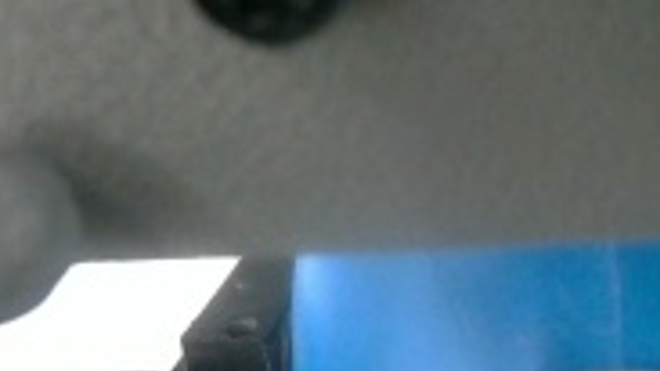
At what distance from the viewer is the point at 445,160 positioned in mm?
47

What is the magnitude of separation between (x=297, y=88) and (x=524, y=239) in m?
0.02

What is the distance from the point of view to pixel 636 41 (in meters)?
0.04

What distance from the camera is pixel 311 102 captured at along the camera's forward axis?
0.05 m

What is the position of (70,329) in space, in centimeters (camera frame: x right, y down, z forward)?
(-10.5, 6.0, 35.0)

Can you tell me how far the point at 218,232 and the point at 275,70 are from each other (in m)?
0.01

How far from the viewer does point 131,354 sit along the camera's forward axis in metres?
0.34

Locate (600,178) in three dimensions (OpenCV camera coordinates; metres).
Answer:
(0.016, 0.000, 0.045)

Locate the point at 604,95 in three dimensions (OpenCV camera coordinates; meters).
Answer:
(0.015, -0.005, 0.042)

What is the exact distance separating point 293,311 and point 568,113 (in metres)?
0.04

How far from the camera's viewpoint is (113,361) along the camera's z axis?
347 millimetres

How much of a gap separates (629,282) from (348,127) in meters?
0.03

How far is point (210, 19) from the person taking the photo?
4.4cm

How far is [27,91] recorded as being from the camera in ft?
0.16

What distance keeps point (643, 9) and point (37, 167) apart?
36 millimetres

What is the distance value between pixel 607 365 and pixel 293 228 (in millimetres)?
31

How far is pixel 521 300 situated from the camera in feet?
0.21

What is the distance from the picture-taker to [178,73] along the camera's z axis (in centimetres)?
4.7
